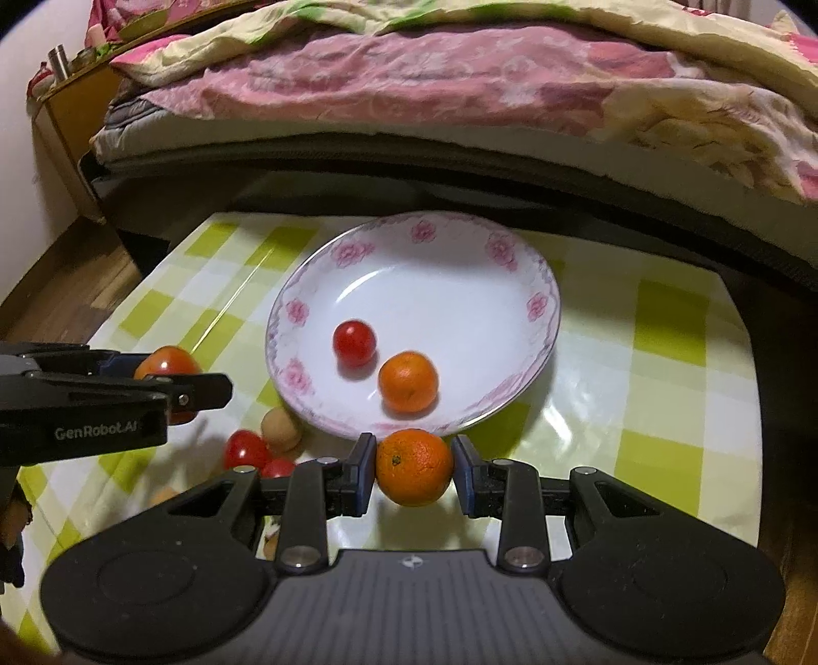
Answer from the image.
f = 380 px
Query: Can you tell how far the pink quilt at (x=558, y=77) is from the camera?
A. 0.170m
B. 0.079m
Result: A. 0.170m
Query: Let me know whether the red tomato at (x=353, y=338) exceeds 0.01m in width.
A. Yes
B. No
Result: A. Yes
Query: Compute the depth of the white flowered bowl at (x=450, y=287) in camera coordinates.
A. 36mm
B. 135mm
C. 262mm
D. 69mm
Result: C. 262mm
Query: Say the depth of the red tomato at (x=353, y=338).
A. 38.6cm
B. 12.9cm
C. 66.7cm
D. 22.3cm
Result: D. 22.3cm
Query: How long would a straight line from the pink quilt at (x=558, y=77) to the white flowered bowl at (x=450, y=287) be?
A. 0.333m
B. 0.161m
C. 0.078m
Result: B. 0.161m
